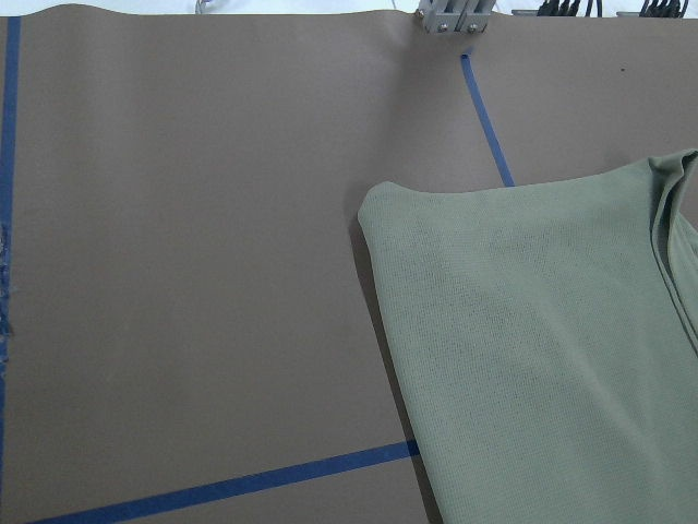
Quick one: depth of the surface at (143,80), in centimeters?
Maybe 42.1 cm.
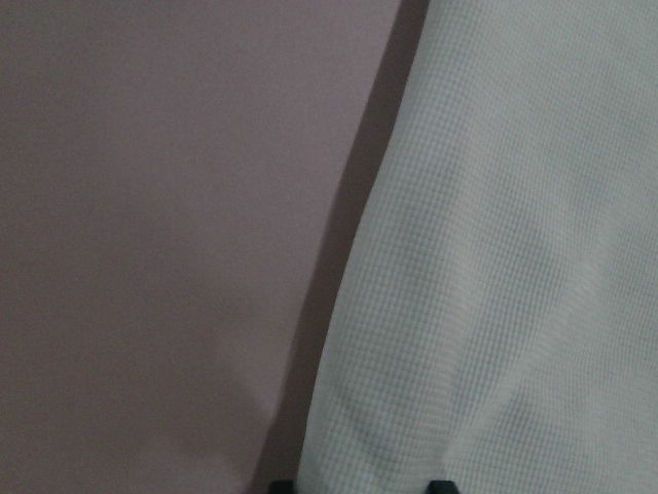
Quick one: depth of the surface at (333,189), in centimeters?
Maybe 16.5 cm.
